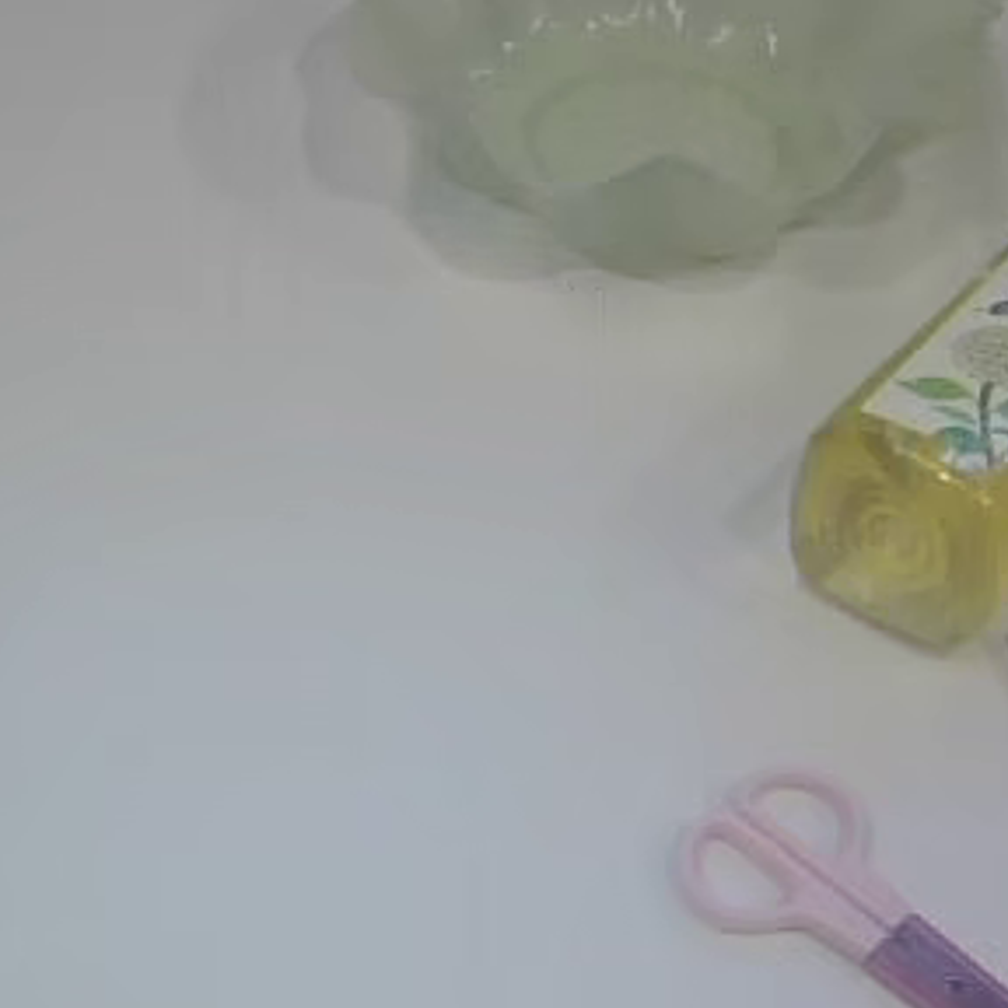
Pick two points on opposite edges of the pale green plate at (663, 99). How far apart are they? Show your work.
Real span ≈ 18.6 cm
Opposite edges: (414, 117), (957, 117)
Span in the image = 957 - 414 = 543 px
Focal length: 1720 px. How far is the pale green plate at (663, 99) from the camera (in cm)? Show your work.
Depth = focal length · real span / span in the image = 1720 · 18.6 / 543 = 58.9 cm
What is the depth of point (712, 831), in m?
0.42
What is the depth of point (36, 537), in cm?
48.2
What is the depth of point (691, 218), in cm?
54.2
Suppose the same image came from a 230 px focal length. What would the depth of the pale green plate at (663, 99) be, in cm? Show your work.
Depth = focal length · real span / span in the image = 230 · 18.6 / 543 = 7.9 cm
